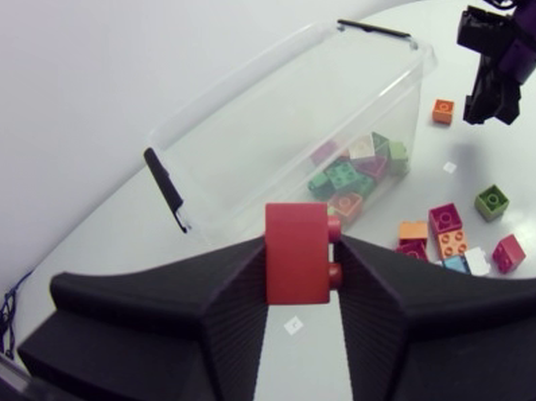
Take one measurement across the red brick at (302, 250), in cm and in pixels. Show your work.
Physical span ≈ 3.4 cm
Edge pixels: (301, 201), (304, 304)
Apparent span = sqrt((304 - 301)^2 + (304 - 201)^2) = 103 px
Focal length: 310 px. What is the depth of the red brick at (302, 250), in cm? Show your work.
Distance from the camera = focal length * physical span / apparent span = 310 * 3.4 / 103 = 10.2 cm
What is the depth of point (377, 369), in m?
0.050
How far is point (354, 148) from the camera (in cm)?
26.8
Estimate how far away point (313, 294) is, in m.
0.090
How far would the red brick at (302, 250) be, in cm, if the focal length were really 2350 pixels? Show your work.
Distance from the camera = focal length * physical span / apparent span = 2350 * 3.4 / 103 = 77.6 cm
